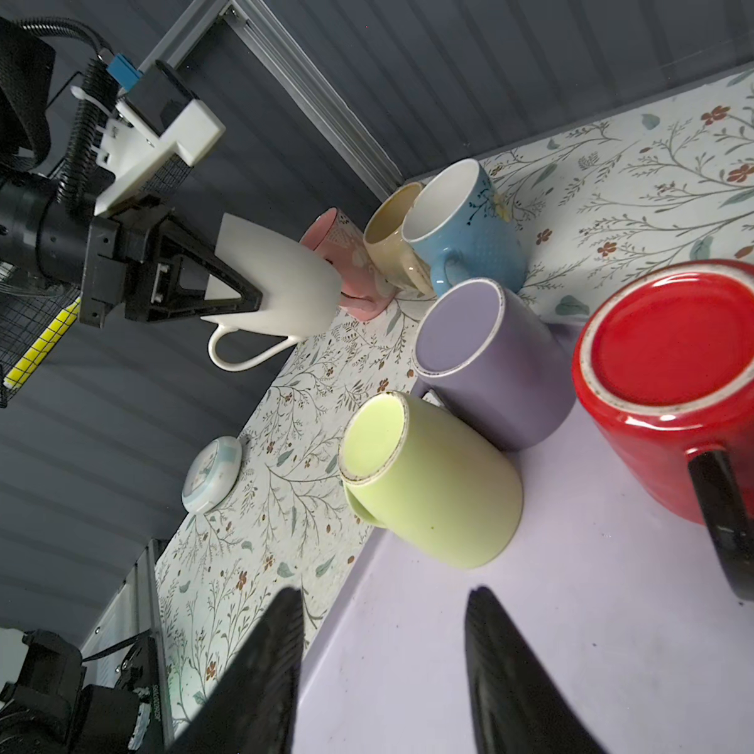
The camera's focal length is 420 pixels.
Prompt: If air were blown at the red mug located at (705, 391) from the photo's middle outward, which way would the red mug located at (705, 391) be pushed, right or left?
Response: right

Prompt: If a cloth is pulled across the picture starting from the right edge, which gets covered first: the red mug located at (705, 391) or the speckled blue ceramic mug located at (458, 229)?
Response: the red mug

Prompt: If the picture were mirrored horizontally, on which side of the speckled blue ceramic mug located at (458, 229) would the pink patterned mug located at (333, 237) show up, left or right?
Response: right

